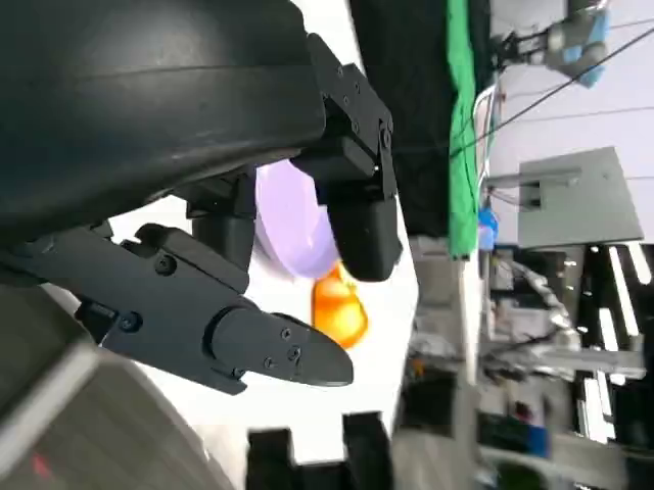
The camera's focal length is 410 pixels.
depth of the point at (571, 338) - 202.0cm.
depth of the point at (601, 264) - 359.9cm.
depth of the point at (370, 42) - 77.6cm.
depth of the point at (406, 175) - 92.8cm.
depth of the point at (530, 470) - 371.8cm.
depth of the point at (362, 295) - 56.6cm.
